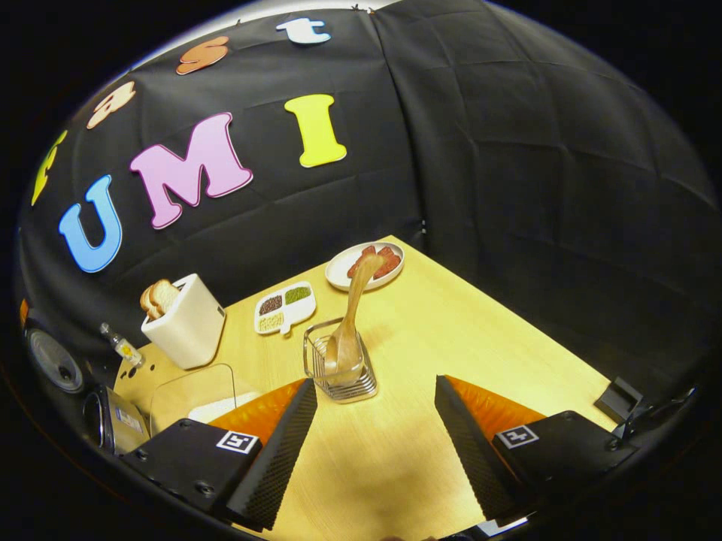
Operator: Give the 3D distance separating the cream toaster at <184, 329> and the wooden spoon at <350, 315>. Answer in centimetres. Round it. Answer in JSON.
Robot: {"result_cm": 38}
Operator: What's the distance to the wooden spoon at <350, 315> from the camera position in centimetres? Round it. Answer in JSON.
Robot: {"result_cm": 28}
Operator: Looking at this photo, what's the depth of the cream toaster at <184, 329> in centimetres? Round it. Answer in JSON.
Robot: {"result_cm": 39}
Operator: Give the depth of the spot at pixel <182, 261> relative to the camera. Answer in centimetres. Round it. Answer in JSON.
Robot: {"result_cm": 61}
Operator: How far is the spot at pixel <456, 256> beyond the spot at pixel <535, 400> as seen from the camera in centimetres? Round it. Answer in JSON.
Robot: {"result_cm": 71}
